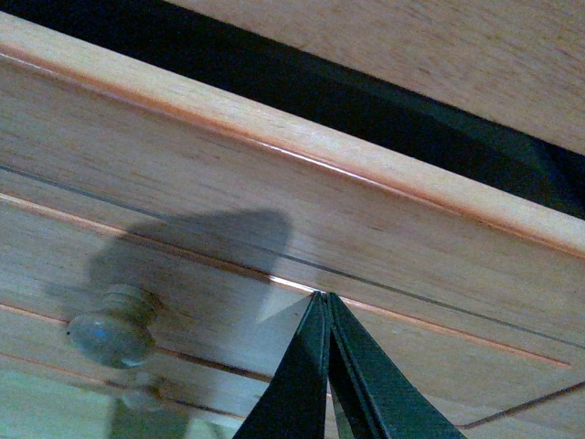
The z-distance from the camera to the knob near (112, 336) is 9 cm.
